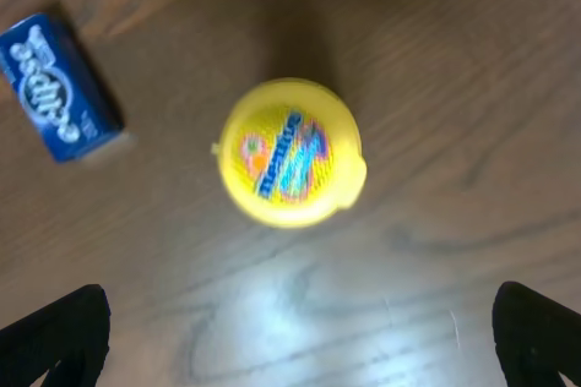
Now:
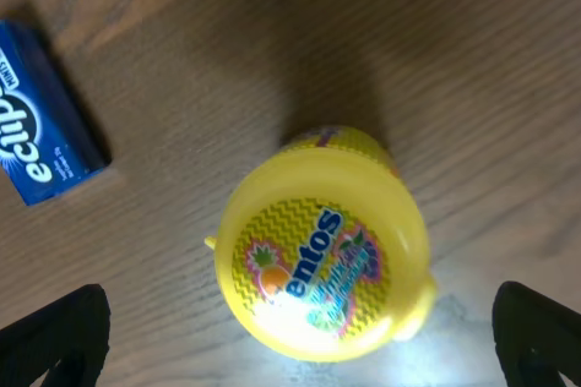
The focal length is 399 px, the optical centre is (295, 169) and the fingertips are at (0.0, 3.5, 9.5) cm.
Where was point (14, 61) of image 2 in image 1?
[51, 43]
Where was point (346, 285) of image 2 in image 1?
[306, 163]
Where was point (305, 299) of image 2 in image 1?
[280, 176]
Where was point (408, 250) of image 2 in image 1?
[346, 136]
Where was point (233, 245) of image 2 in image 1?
[232, 143]
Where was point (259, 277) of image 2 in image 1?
[249, 164]
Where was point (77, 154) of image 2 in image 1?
[99, 118]
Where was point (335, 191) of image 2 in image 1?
[297, 98]
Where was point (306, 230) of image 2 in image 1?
[280, 126]
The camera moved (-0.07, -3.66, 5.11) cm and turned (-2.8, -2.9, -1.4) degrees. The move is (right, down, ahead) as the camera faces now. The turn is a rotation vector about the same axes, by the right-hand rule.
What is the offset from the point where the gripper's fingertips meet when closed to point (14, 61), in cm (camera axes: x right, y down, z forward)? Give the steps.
In image 1: (51, 43)
Lens distortion: small
With the camera's turn undone = (51, 43) rotated by (2.8, 2.9, 1.4) degrees = (77, 20)
Parallax in x = 77 − 14 = 63 px
Pixels from centre = 77 − 295 = -218 px
Depth = (focal length × move right − pixels from centre × move ahead) ÷ parallax = (399 × (-0.07) − (-218) × 5.11) ÷ 63 = (-27.93 − (-1113.98)) ÷ 63 = 1086.05 ÷ 63 = 17.2 cm
Right of the camera ≈ -12.3 cm
Down from the camera ≈ -4.7 cm
Offset = (right, down, depth) − fingertips = (-12.3, -4.7, 17.2) − (0.0, 3.5, 9.5) = (-12.3, -8.2, 7.7) cm
Between the fingers? no
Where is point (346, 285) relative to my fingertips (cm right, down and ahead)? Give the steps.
In image 1: (306, 163)
Lens distortion: small
With the camera's turn undone = (306, 163) rotated by (2.8, 2.9, 1.4) degrees = (327, 144)
Parallax in y = 144 − 285 = -141 px
Pixels from centre = 144 − 169 = -25 px
Depth = (focal length × move down − pixels from centre × move ahead) ÷ parallax = (399 × (-3.66) − (-25) × 5.11) ÷ (-141) = (-1460.34 − (-127.75)) ÷ (-141) = -1332.59 ÷ (-141) = 9.5 cm
Right of the camera = (x − centre x) × depth ÷ focal length = (346 − 295) × 9.5 ÷ 399 = 1.2 cm
Down from the camera = (y − centre y) × depth ÷ focal length = (285 − 169) × 9.5 ÷ 399 = 2.8 cm
Offset = (right, down, depth) − fingertips = (1.2, 2.8, 9.5) − (0.0, 3.5, 9.5) = (1.2, -0.7, 0.0) cm
Between the fingers? yes
